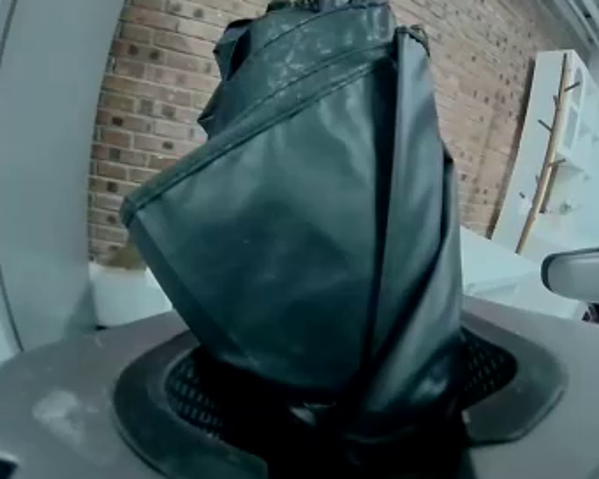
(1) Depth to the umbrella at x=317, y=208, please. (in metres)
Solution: 0.060 metres
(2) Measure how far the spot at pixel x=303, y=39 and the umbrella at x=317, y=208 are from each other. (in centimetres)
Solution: 4.7 centimetres
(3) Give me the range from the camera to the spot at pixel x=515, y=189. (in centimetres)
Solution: 132.9 centimetres
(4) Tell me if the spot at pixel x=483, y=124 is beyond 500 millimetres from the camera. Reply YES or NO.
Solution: YES
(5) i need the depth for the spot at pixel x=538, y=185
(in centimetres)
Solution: 97.0 centimetres
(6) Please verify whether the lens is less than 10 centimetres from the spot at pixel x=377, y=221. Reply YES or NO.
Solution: YES
